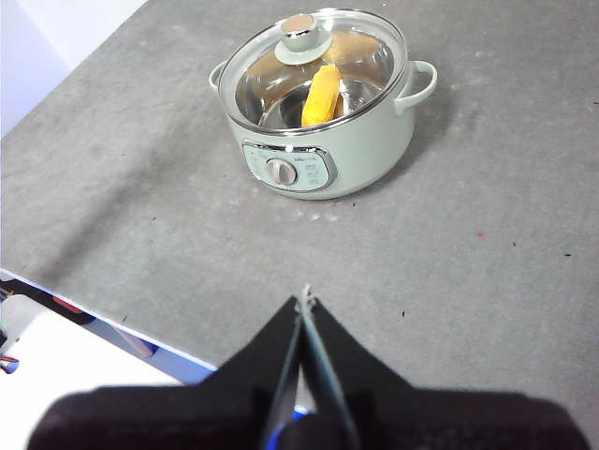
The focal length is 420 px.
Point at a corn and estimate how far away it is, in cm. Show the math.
Position in the image: (323, 94)
Edges: (308, 93), (337, 100)
Size in pixels = sqrt((337 - 308)^2 + (100 - 93)^2) = 30 px
Actual size: about 3.7 cm
Distance from the camera = focal length * actual size / size in pixels = 420 * 3.7 / 30 = 51.8 cm
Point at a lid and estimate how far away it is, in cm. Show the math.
Position in the image: (323, 70)
Edges: (219, 90), (406, 51)
Size in pixels = sqrt((406 - 219)^2 + (90 - 51)^2) = 191 px
Actual size: about 23.8 cm
Distance from the camera = focal length * actual size / size in pixels = 420 * 23.8 / 191 = 52.3 cm
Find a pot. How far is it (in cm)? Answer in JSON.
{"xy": [323, 155], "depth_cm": 48.0}
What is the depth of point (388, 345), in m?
0.441
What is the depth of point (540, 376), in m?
0.391
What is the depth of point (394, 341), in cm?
44.2
